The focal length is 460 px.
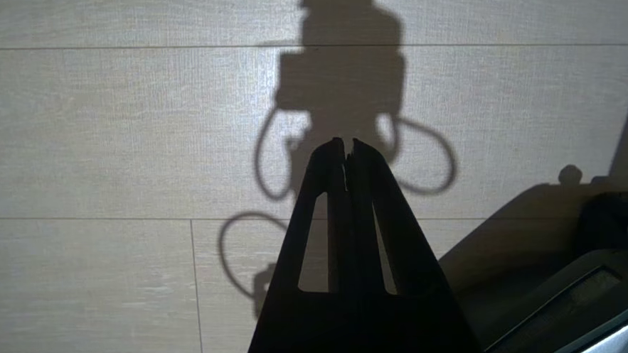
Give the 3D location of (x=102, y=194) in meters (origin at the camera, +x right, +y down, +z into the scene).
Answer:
(-0.250, 0.022, 0.541)

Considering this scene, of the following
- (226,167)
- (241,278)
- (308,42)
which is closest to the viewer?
(308,42)

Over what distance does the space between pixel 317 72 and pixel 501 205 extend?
263mm

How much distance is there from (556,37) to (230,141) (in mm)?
369

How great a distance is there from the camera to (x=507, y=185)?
0.536 meters

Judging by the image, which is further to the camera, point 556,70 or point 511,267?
point 511,267

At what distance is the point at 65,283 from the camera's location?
57.4cm

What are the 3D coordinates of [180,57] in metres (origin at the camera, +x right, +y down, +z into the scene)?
(-0.145, -0.129, 0.498)

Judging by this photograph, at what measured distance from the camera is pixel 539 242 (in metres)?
0.554

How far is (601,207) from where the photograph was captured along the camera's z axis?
0.494m

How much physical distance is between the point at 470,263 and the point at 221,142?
12.95 inches

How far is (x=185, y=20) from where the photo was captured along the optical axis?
1.601 feet

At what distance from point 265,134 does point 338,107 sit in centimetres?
8.6

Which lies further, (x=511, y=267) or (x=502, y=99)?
(x=511, y=267)

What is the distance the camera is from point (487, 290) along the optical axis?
0.543m

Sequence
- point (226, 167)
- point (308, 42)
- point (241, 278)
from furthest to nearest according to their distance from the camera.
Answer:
point (241, 278) → point (226, 167) → point (308, 42)

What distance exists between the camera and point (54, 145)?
1.725 feet

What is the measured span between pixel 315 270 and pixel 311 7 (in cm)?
30.0

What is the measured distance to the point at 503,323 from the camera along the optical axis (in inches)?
15.27

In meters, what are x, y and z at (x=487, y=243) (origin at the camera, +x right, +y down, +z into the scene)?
(0.207, 0.080, 0.555)

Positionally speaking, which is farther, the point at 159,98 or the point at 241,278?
the point at 241,278

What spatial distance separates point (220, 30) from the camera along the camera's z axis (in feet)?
1.611

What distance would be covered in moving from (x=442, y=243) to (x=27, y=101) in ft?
1.656
